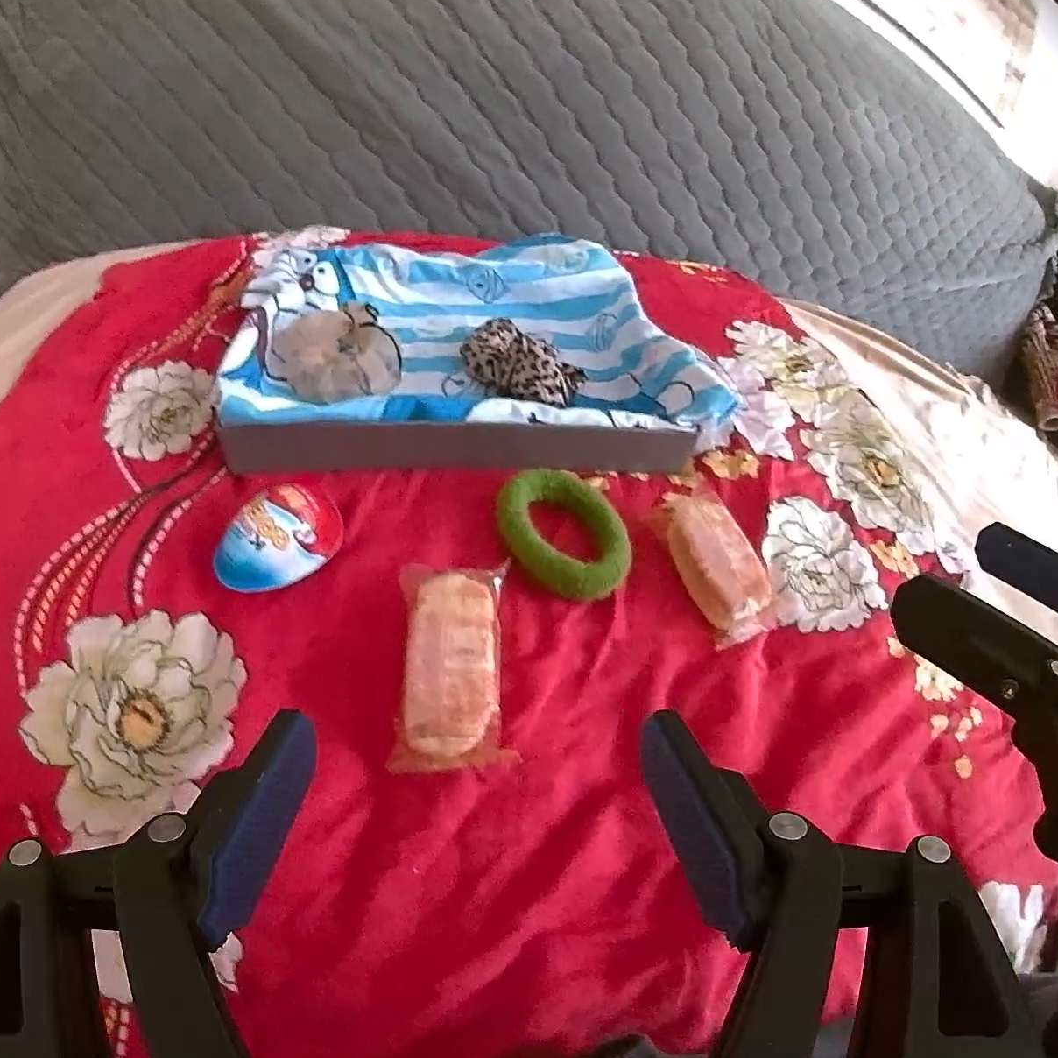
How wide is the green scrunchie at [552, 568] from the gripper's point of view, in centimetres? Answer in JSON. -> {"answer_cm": 8.2}
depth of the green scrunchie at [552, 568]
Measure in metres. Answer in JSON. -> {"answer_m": 0.268}
